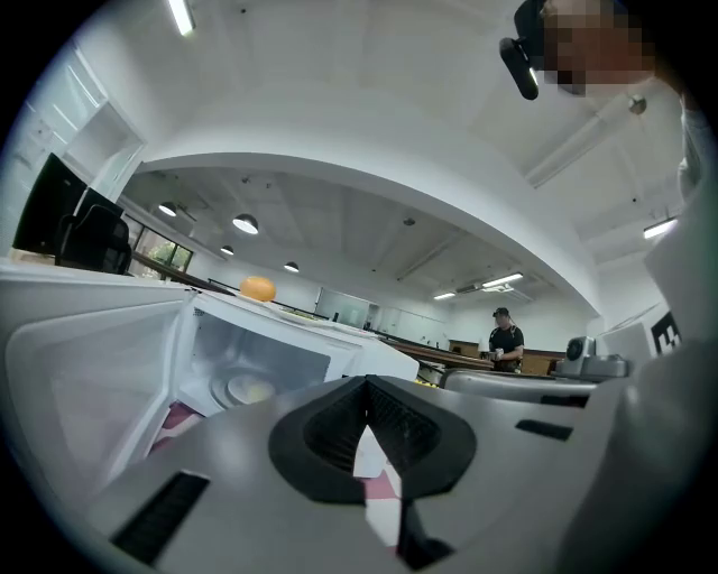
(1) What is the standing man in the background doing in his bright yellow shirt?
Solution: His shirt is black, not yellow; he is standing.
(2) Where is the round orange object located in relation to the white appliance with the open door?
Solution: The round orange object is on top of the white appliance.
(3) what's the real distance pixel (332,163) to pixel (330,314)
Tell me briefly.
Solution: Best guess: 4.63m.
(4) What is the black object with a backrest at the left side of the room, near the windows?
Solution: An office chair.
